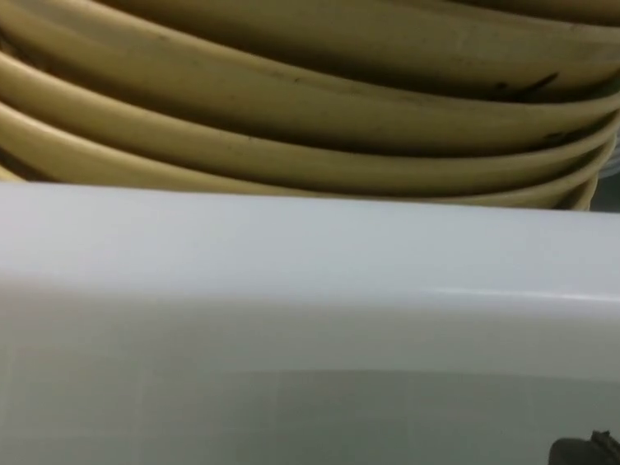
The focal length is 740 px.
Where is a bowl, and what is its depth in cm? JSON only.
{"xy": [180, 75], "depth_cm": 13.9}
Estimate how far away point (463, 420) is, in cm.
14.3
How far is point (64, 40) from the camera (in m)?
0.141
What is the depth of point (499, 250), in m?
0.124
